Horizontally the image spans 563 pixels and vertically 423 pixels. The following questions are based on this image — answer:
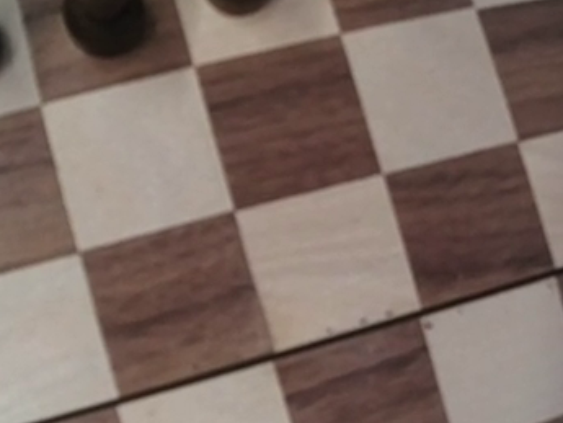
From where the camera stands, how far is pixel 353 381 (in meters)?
0.16

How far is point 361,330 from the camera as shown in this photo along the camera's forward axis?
6.30 inches

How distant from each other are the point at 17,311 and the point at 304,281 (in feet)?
0.18

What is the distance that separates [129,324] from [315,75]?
0.06m

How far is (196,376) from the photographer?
0.503 ft

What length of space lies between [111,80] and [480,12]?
0.08m

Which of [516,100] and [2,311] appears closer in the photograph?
[2,311]

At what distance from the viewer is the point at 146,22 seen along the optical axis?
0.531 ft

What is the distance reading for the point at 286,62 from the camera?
16.5 centimetres

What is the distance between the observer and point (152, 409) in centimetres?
15.1

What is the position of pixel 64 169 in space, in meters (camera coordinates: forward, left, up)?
(0.155, 0.041, 0.008)

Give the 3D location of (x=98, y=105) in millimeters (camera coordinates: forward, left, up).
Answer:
(158, 35, 21)

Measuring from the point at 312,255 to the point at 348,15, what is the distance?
0.05 meters

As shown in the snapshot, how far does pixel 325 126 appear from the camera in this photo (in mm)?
164

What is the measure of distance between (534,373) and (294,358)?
0.164ft

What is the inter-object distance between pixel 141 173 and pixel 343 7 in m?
0.05

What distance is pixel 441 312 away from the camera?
0.533 feet

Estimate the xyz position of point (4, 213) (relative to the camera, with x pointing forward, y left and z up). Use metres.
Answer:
(0.152, 0.052, 0.000)

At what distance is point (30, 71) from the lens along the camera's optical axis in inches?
6.18
